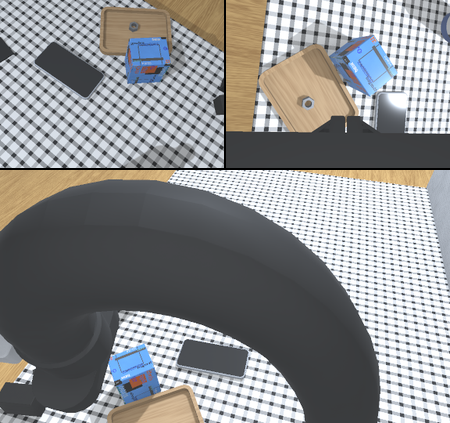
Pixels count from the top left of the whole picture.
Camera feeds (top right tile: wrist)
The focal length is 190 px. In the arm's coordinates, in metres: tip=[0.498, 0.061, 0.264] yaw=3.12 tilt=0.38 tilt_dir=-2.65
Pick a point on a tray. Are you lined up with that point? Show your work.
Tray: at (304, 83)
Where the gripper would land: (300, 74)
Offset right in the image ≈ 0.005 m
Offset up in the image ≈ -0.016 m
Image right, in the arm's axes = (cos(yaw), sin(yaw)) = (cos(3.12), sin(3.12)) = (-1.000, 0.022)
Image up, in the arm's axes = (-sin(yaw), cos(yaw)) = (-0.022, -1.000)
Move = offset right * image right + offset up * image up = 0.005 * (-1.000, 0.022) + (-0.016) * (-0.022, -1.000) = (-0.005, 0.016) m
Target = tip + move = (0.498, 0.061) + (-0.005, 0.016) = (0.493, 0.077) m
Length of the move = sqrt((-0.005)^2 + 0.016^2) = 0.017 m
Lined up (within 0.02 m)? 0.017 < 0.02, so yes
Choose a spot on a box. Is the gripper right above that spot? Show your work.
Box: at (363, 64)
Where the gripper would land: (300, 74)
Offset right in the image ≈ 0.080 m
Offset up in the image ≈ 0.020 m
Image right, in the arm's axes = (cos(yaw), sin(yaw)) = (cos(3.12), sin(3.12)) = (-1.000, 0.022)
Image up, in the arm's axes = (-sin(yaw), cos(yaw)) = (-0.022, -1.000)
Move = offset right * image right + offset up * image up = 0.080 * (-1.000, 0.022) + 0.020 * (-0.022, -1.000) = (-0.080, -0.018) m
Target = tip + move = (0.498, 0.061) + (-0.080, -0.018) = (0.418, 0.043) m
Length of the move = sqrt((-0.080)^2 + (-0.018)^2) = 0.082 m
Lined up (within 0.02 m)? 0.082 >= 0.02, so no
